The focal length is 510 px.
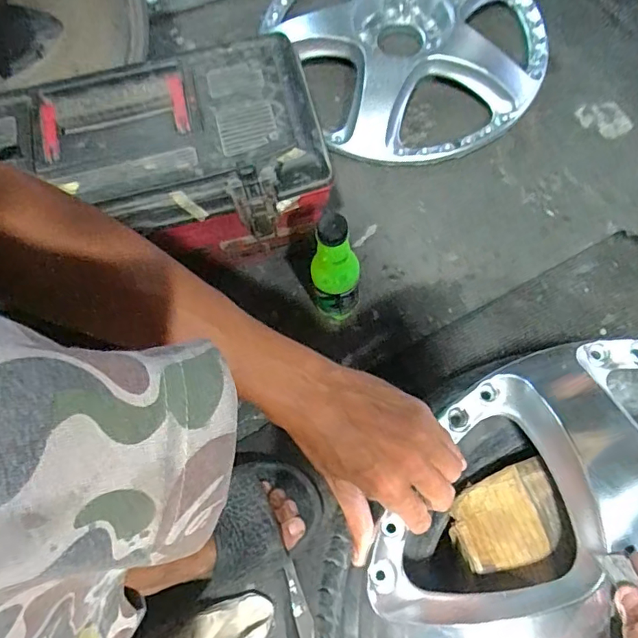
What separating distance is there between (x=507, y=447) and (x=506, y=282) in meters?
0.273

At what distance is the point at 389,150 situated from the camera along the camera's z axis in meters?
0.723

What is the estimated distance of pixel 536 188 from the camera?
28.10 inches

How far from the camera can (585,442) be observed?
1.426 feet

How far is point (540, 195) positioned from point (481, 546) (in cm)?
50.3

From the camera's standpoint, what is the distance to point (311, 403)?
1.121 ft

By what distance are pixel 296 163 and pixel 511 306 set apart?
0.340m

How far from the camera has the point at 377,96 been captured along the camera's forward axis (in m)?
0.713

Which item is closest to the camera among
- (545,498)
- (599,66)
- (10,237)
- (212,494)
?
(212,494)

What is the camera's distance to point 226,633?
541 millimetres

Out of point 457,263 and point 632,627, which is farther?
point 457,263

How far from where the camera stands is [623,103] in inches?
29.75

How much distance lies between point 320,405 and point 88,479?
0.220m

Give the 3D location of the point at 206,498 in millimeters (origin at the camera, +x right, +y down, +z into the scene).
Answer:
(-34, 54, 152)

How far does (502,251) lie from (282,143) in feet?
1.112

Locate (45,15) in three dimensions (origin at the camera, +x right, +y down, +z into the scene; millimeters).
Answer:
(-412, -457, 769)

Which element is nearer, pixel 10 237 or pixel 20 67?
pixel 10 237

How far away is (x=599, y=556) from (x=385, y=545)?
0.462 feet

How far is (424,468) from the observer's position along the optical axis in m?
0.341

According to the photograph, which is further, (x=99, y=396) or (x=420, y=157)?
(x=420, y=157)

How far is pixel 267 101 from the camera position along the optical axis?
0.532 m

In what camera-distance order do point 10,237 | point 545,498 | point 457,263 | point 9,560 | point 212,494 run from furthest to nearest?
point 457,263, point 545,498, point 10,237, point 212,494, point 9,560

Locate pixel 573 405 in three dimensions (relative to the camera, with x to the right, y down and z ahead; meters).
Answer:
(0.223, 0.076, 0.449)
